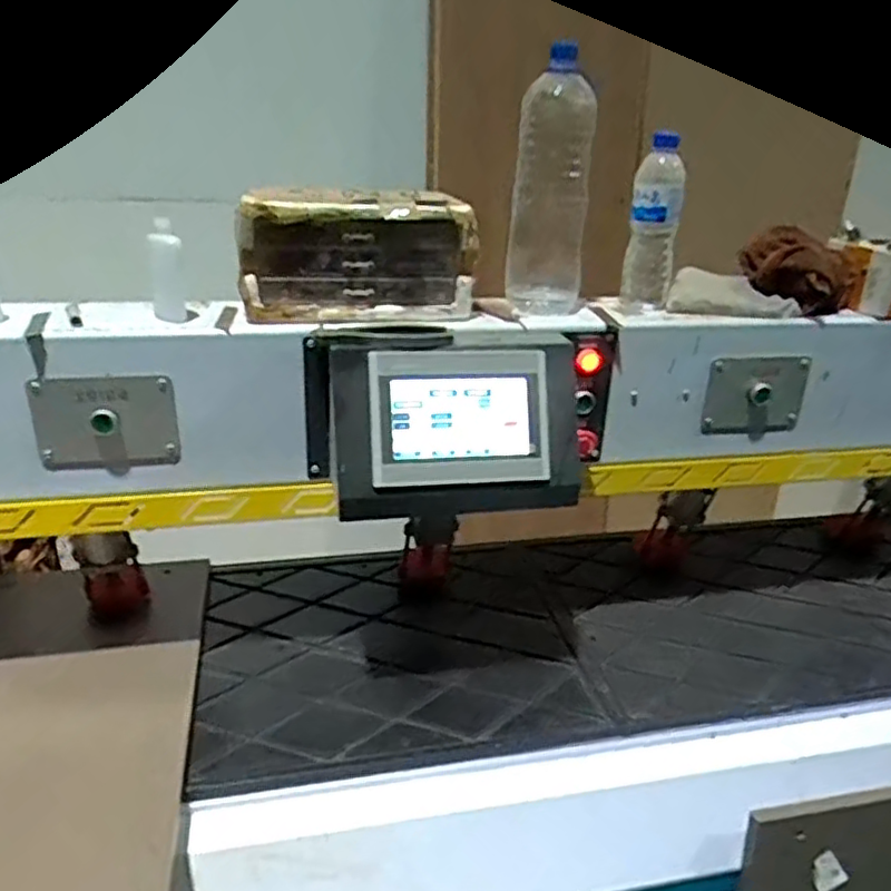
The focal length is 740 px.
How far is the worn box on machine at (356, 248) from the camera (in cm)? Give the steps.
Endpoints: (236, 250), (479, 250)
True size ≈ 28.5 cm
Apparent size = 479 − 236 = 243 px
Distance = focal length × true size / apparent size = 740 × 28.5 / 243 = 86.8 cm
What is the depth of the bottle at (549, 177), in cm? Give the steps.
Endpoints: (565, 40), (539, 315)
True size ≈ 33.0 cm
Apparent size = √((565 − 539)² + (315 − 40)²) = 276 px
Distance = focal length × true size / apparent size = 740 × 33.0 / 276 = 88.5 cm
